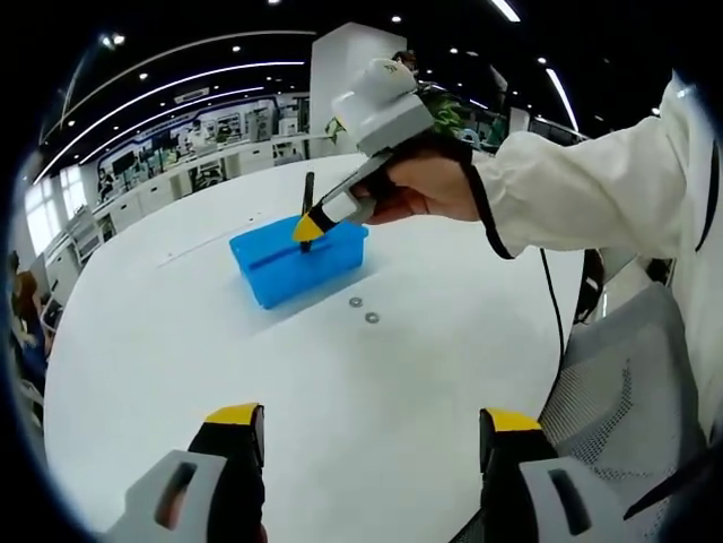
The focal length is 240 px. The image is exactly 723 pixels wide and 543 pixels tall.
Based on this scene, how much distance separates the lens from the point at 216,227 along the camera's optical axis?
0.433 metres

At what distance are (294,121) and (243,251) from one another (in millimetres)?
2708

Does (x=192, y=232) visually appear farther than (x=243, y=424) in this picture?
Yes

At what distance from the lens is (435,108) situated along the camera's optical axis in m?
0.498

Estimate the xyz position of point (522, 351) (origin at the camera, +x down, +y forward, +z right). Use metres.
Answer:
(0.072, 0.232, 0.174)

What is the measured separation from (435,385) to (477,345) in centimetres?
7.2

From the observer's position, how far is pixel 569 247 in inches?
6.31

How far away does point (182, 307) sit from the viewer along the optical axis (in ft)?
0.845

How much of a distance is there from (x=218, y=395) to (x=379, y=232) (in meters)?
0.352

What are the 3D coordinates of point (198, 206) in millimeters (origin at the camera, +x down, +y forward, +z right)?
(-254, 553, -536)

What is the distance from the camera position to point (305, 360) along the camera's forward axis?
0.219 metres

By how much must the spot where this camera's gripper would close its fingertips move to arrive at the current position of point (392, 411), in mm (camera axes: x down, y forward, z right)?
(46, 70, 13)

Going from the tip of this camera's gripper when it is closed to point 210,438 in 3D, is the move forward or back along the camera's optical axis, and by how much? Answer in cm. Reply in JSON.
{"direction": "back", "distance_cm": 5.3}

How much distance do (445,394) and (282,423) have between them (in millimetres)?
147

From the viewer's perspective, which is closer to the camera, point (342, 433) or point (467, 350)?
point (342, 433)

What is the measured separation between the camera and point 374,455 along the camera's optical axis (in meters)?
0.155

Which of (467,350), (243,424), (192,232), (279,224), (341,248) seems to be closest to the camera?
(243,424)

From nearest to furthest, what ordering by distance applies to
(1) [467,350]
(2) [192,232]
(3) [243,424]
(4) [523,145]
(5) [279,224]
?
(3) [243,424] < (4) [523,145] < (1) [467,350] < (5) [279,224] < (2) [192,232]

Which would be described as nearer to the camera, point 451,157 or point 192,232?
point 451,157

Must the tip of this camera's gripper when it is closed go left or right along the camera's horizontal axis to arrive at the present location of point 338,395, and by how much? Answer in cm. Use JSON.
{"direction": "left", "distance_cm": 3.4}

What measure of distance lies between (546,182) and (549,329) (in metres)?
0.209

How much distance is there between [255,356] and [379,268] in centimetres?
20.0

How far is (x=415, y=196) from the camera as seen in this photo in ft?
0.714

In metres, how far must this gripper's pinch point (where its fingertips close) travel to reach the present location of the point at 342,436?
0.084

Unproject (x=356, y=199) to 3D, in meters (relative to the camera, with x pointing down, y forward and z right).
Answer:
(-0.077, 0.193, -0.014)

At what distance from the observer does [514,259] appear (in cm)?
37.9

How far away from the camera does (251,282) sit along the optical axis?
0.768 ft
